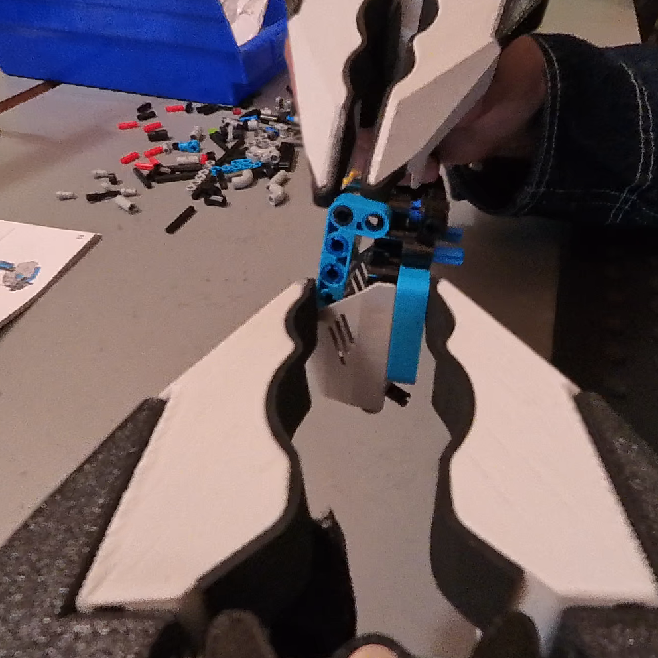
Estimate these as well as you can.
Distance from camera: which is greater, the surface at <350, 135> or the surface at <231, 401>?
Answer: the surface at <350, 135>
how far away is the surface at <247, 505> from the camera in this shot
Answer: 7.5 cm
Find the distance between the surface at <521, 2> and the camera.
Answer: 16.0 cm
